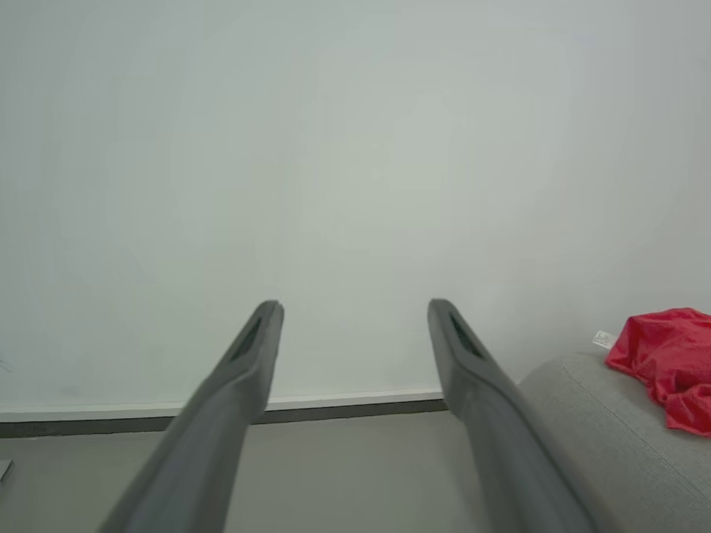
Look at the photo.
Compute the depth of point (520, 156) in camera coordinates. ~678mm.
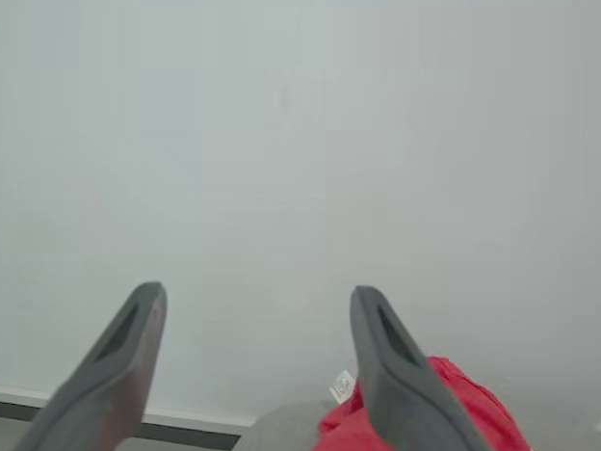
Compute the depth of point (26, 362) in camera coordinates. ~725mm.
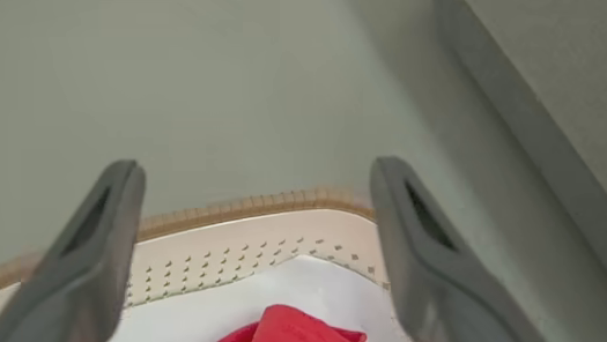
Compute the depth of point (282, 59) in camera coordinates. ~591mm.
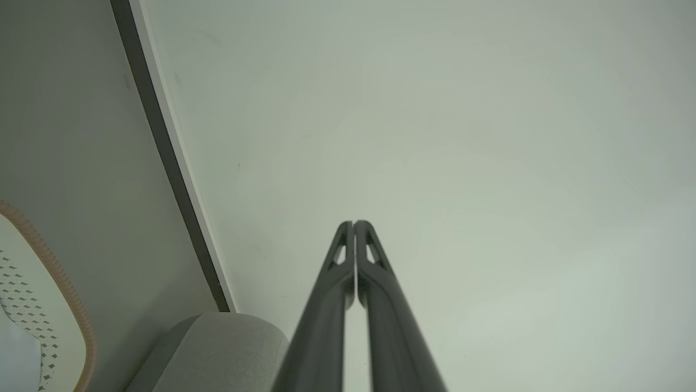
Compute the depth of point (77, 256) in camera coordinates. ~468mm.
